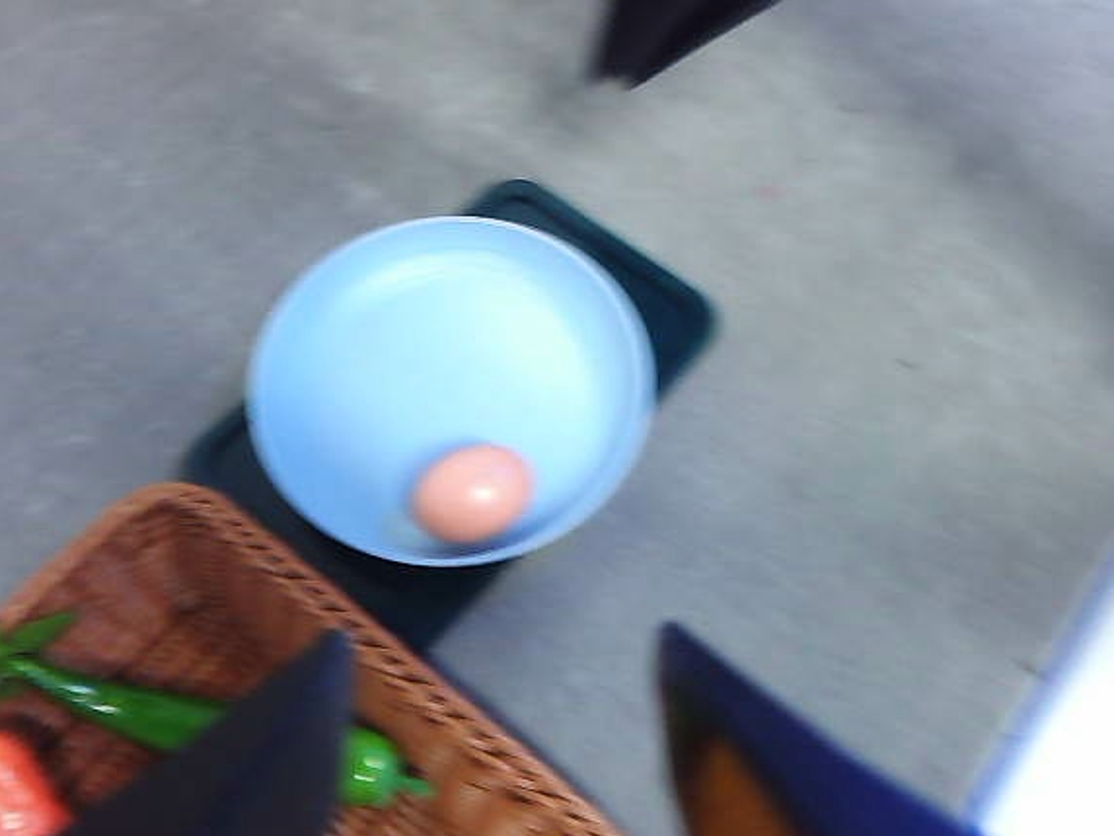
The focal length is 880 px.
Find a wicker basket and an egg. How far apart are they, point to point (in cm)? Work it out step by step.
Wicker basket: pixel (189, 601), depth ≈ 42.1 cm
Egg: pixel (472, 495), depth ≈ 41.3 cm
Gap in the image plane ≈ 14.3 cm
Depth gap = 42.1 - 41.3 = 0.8 cm
Total distance = sqrt(gap in the image plane^2 + depth gap^2) = sqrt(14.3^2 + 0.8^2) = 14.3 cm
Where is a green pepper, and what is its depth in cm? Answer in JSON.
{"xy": [160, 720], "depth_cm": 37.0}
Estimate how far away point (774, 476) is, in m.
0.459
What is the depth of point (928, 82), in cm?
58.4
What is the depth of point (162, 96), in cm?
59.7
